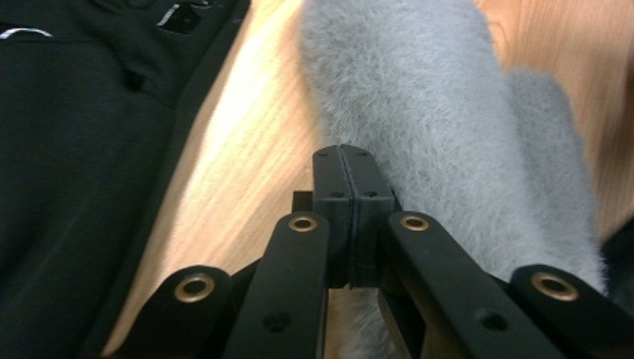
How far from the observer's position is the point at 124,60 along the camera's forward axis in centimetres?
11.3

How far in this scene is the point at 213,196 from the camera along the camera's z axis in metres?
0.113

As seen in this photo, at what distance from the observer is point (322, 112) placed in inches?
4.86

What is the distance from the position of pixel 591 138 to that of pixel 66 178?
21.4 cm

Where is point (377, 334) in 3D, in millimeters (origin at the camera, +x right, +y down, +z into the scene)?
(17, 42, 89)

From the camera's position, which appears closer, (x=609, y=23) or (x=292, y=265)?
(x=292, y=265)

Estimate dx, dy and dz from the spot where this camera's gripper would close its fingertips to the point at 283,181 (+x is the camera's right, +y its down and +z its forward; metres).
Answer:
(-0.022, -0.001, 0.008)

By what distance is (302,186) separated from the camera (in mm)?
120

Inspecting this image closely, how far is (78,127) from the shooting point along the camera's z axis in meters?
0.101

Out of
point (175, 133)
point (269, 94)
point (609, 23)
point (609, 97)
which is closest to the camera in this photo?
point (175, 133)

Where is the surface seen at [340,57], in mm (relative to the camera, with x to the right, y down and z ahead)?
(9, -47, 126)

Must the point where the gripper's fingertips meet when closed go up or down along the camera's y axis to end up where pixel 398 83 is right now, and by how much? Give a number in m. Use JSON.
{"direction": "up", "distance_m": 0.037}

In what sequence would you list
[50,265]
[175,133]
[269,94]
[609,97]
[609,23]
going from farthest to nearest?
[609,23] → [609,97] → [269,94] → [175,133] → [50,265]

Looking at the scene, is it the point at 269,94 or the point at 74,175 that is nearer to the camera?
the point at 74,175

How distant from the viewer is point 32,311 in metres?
0.083

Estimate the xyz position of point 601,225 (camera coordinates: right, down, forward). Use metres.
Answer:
(0.121, 0.019, 0.137)

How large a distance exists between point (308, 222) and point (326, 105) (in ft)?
0.198

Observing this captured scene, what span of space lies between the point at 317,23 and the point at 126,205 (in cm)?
9.9

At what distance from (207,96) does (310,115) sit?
0.040 meters

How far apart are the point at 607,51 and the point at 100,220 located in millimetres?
250

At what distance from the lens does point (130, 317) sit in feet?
0.314

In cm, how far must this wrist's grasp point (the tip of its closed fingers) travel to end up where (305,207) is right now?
2.6

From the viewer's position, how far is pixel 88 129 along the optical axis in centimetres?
10.2

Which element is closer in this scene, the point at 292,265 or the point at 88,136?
the point at 292,265

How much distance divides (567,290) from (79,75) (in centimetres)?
14.3

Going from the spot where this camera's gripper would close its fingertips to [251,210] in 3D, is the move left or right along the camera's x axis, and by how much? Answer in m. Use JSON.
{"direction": "left", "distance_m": 0.033}

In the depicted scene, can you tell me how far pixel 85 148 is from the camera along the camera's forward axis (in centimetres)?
10.0
